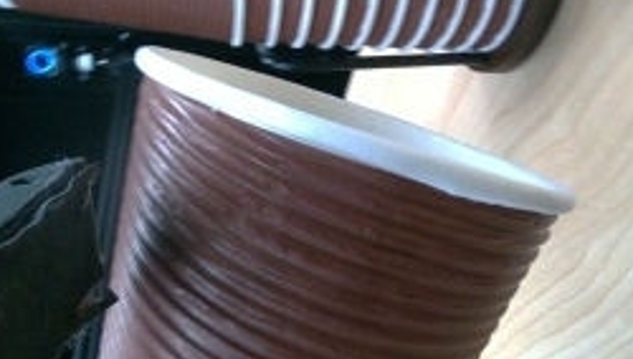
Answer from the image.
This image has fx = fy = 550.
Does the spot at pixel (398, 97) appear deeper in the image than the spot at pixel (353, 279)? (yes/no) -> Yes.
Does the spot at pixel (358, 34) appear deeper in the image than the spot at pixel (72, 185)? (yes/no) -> Yes.
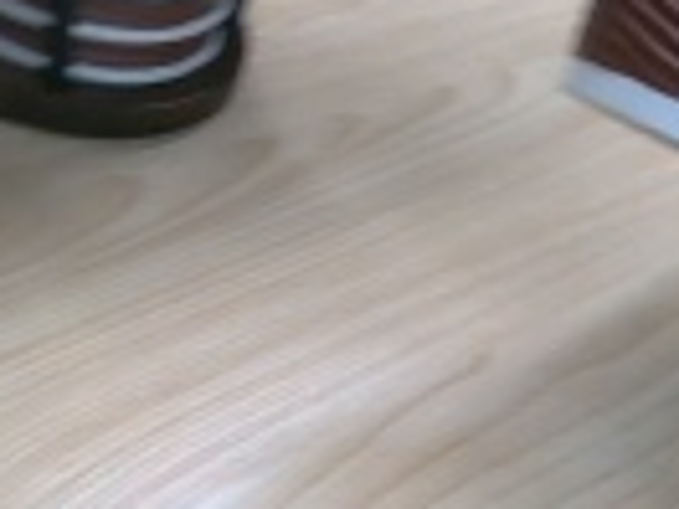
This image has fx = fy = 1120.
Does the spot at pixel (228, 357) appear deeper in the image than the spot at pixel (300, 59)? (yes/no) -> No.
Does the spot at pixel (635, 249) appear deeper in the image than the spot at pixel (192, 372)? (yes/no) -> Yes.
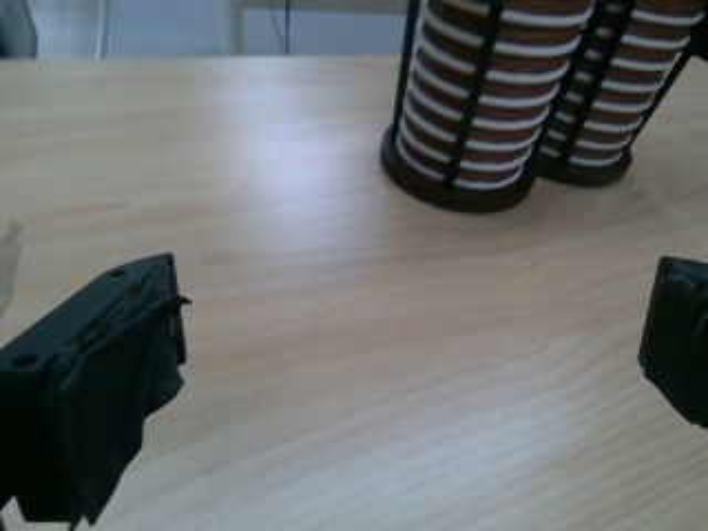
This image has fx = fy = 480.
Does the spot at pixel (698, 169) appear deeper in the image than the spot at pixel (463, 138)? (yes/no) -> Yes.
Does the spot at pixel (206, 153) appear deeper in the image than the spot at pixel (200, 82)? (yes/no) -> No.
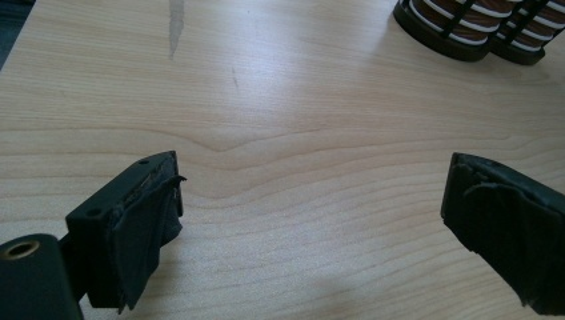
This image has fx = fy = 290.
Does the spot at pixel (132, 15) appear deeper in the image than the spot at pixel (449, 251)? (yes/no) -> Yes.
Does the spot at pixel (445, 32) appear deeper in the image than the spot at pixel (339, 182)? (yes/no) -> Yes.
